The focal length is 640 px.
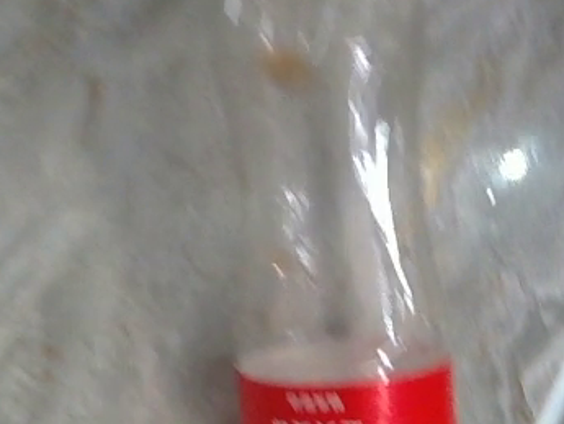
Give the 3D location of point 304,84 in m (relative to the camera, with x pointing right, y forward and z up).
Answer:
(0.008, 0.223, 0.044)

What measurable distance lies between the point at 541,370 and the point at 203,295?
0.134 m

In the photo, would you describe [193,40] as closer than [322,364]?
No

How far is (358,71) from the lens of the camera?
228 millimetres

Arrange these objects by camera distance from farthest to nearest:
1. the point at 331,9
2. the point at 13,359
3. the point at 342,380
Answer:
the point at 331,9 → the point at 13,359 → the point at 342,380

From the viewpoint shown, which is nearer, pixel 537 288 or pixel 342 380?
pixel 342 380

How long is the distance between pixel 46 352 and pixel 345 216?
0.355 ft

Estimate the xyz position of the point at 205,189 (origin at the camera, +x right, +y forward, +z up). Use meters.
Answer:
(-0.025, 0.212, 0.008)

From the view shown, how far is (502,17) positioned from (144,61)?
13.5 cm

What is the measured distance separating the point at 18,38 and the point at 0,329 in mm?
90

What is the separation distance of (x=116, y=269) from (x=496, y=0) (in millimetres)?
170

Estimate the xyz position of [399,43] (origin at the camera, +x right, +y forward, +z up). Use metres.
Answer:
(0.042, 0.233, 0.060)

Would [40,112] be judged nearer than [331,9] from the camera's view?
Yes

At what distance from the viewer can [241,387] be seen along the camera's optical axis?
7.07 inches

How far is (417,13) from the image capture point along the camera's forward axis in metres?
0.236

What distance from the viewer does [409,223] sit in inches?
9.11

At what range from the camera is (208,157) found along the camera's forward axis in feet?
0.697

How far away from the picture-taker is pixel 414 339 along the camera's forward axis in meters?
0.231

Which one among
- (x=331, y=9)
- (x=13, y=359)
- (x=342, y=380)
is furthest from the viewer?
(x=331, y=9)

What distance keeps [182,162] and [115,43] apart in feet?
0.143

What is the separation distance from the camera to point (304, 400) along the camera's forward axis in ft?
0.528

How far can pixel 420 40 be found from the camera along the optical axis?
236 millimetres

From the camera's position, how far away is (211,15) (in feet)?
0.704
